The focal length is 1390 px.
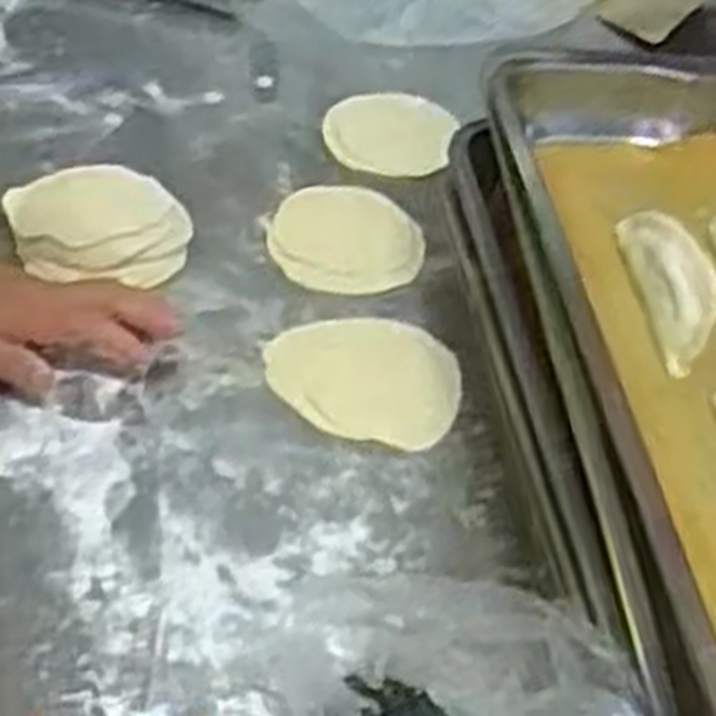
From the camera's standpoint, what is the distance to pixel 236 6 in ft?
3.836

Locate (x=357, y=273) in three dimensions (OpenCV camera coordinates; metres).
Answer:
(-0.001, -0.057, 0.938)

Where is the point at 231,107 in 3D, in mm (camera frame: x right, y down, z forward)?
(-98, -194, 1067)

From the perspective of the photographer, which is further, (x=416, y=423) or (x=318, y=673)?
(x=416, y=423)

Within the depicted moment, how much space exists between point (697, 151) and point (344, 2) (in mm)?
378

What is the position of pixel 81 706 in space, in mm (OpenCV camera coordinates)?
(-134, 168, 680)

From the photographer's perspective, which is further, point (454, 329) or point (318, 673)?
point (454, 329)

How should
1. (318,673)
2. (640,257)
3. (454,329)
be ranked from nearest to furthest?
(318,673)
(640,257)
(454,329)

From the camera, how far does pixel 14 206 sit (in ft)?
2.987

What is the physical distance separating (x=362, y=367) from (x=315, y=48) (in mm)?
382

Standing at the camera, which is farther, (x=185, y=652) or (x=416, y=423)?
(x=416, y=423)

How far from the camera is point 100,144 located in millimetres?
1013

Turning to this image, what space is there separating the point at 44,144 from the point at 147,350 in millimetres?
247

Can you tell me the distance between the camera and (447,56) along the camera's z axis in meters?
1.149

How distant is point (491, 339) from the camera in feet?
2.869

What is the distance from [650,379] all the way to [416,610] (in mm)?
207

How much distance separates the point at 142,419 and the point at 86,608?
0.132 m

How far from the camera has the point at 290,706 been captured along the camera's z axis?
2.248 feet

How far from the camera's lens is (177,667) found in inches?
27.49

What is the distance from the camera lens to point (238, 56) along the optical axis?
3.661 feet

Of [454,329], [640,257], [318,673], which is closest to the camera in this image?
[318,673]

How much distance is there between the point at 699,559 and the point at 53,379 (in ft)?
1.242

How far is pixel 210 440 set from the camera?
2.677 ft
